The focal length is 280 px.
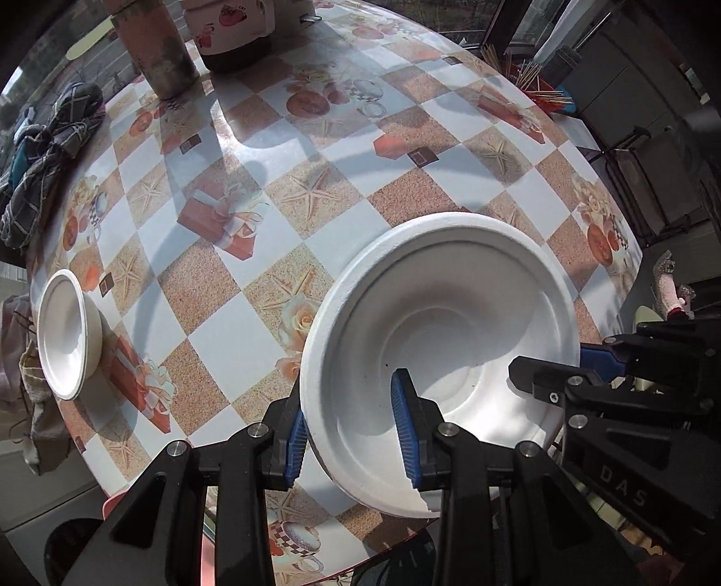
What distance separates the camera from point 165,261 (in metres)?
0.21

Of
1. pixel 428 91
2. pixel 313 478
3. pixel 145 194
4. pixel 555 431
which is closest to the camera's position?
pixel 555 431

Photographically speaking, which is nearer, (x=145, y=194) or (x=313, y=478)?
(x=313, y=478)

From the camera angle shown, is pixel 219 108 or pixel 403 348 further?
pixel 219 108

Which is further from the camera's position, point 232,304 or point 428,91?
point 428,91

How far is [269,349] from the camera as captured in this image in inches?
8.18

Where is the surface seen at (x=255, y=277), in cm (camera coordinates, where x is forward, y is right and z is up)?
(21.4, -7.9, 2.3)

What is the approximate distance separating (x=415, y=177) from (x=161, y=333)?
27.0 centimetres

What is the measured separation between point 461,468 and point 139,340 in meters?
0.27

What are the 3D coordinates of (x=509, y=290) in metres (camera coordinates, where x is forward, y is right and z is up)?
(0.120, 0.076, 0.008)

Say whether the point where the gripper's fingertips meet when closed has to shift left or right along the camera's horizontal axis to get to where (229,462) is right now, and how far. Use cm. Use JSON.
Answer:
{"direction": "left", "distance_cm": 3.4}

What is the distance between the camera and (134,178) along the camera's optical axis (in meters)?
0.22

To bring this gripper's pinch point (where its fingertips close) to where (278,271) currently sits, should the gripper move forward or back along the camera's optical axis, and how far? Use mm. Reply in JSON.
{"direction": "forward", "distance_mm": 85}

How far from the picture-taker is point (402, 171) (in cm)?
22.9

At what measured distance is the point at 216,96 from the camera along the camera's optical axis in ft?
0.78

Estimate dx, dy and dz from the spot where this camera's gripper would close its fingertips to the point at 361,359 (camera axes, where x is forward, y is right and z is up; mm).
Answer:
(2, 4, 9)

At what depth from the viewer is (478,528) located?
0.04 m

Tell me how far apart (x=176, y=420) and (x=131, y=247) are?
17.7 cm

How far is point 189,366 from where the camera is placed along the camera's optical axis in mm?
202

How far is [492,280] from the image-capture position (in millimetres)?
121

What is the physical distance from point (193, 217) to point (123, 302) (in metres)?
0.11

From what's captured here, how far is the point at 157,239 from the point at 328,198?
0.17 metres

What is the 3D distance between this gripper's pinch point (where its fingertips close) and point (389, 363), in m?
0.02

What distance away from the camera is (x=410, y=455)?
76 millimetres

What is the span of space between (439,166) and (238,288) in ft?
0.70

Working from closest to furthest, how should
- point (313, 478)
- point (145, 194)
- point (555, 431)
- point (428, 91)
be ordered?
point (555, 431) → point (313, 478) → point (145, 194) → point (428, 91)

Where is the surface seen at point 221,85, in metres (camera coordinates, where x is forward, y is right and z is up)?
(0.241, -0.171, 0.285)
